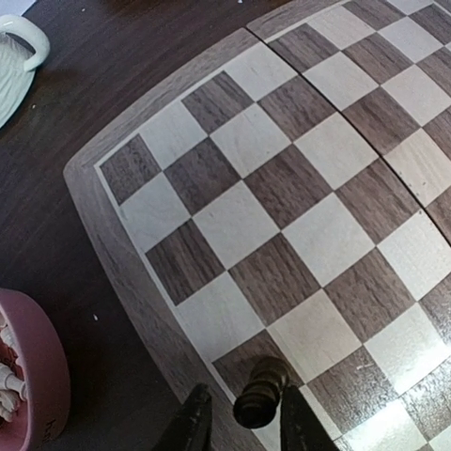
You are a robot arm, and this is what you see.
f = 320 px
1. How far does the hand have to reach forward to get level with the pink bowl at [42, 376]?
37 mm
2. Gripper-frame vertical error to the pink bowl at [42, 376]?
Down 50 mm
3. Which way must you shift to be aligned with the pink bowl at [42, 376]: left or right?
Left
